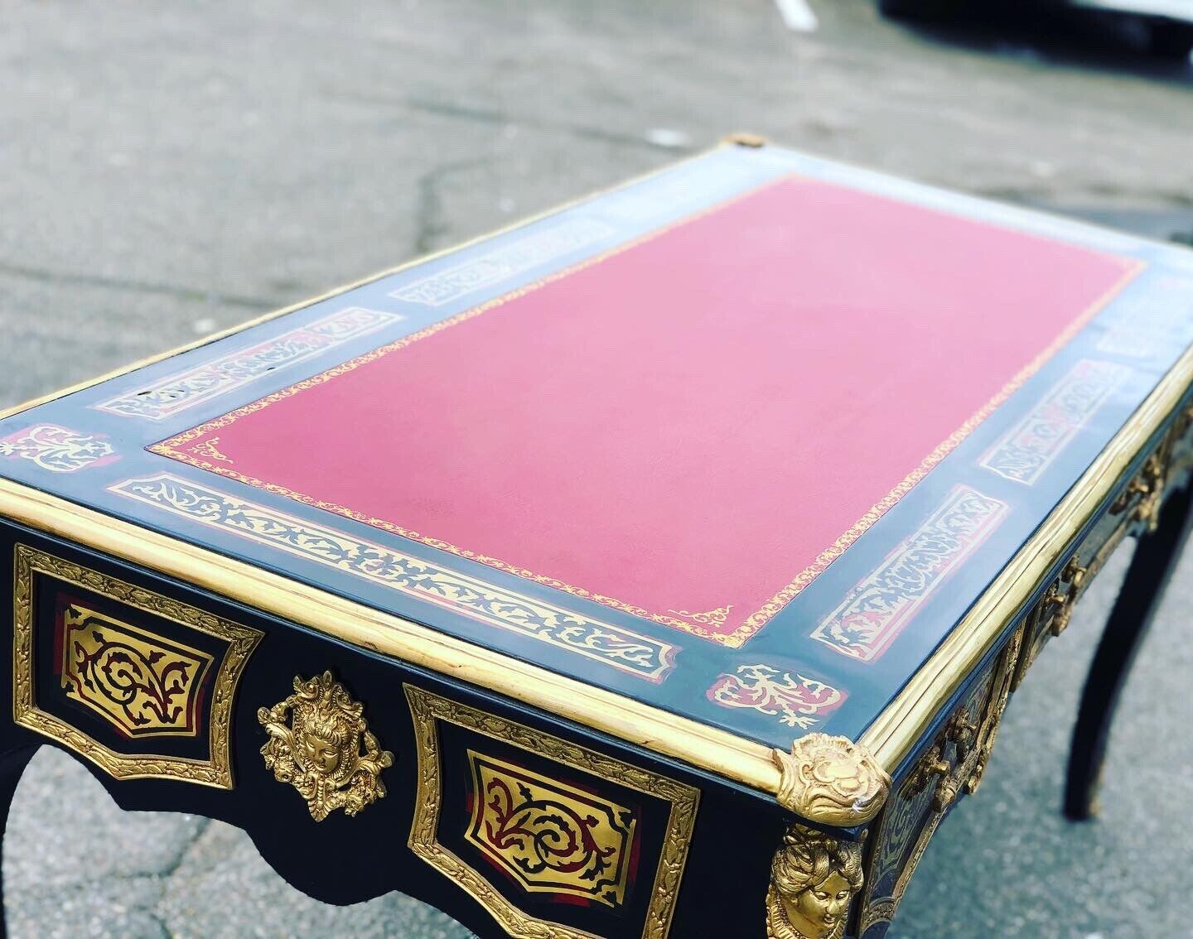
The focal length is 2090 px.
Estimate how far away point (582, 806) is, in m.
1.697
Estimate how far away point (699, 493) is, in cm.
200.4
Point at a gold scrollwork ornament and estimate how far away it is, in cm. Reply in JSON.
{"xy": [325, 748], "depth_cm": 176.1}
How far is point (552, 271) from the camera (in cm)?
254.9
